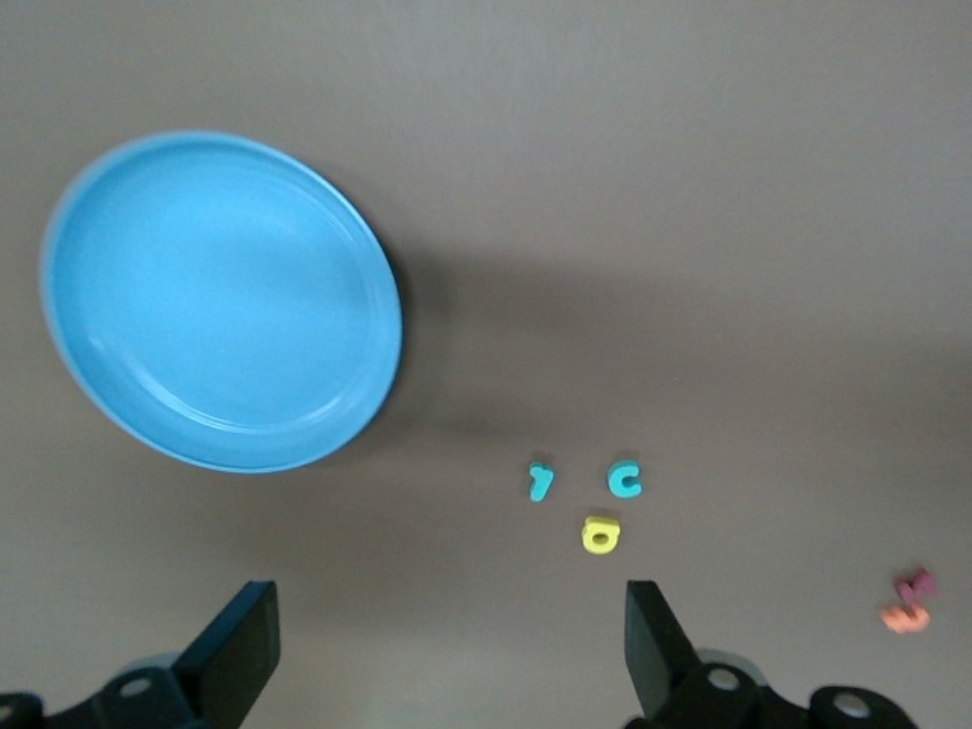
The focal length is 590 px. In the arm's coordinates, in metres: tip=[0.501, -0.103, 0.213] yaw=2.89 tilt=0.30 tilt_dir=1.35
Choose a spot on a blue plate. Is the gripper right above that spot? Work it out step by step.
Blue plate: pixel (224, 298)
Going straight down, the gripper lands at: (469, 339)
Offset right in the picture ≈ -0.146 m
Offset up in the picture ≈ 0.030 m
Picture right, in the arm's axes = (cos(yaw), sin(yaw)) = (cos(2.89), sin(2.89)) = (-0.969, 0.249)
Picture up, in the arm's axes = (-sin(yaw), cos(yaw)) = (-0.249, -0.969)
Move = offset right · picture right + offset up · picture up = -0.146 · (-0.969, 0.249) + 0.030 · (-0.249, -0.969) = (0.134, -0.065) m
Target = tip + move = (0.501, -0.103) + (0.134, -0.065) = (0.635, -0.168) m
Distance to move = √(0.134² + (-0.065)²) = 0.149 m
Lined up (within 0.02 m)? 0.149 ≥ 0.02, so no
